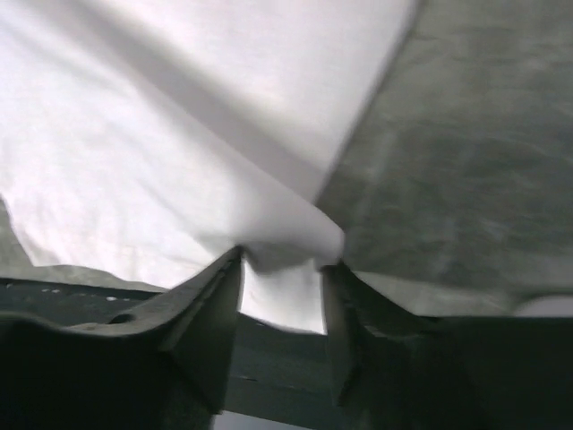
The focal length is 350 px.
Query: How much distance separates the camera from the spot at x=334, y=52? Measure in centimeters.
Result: That's 10.0 cm.
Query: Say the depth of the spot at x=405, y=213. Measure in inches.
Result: About 4.9 in from the camera.
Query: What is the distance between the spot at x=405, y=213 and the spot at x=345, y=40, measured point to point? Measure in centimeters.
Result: Estimated: 6.1 cm.
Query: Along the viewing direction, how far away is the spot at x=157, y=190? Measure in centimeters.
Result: The camera is 15.5 cm from the spot at x=157, y=190.
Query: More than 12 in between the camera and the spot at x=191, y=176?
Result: no
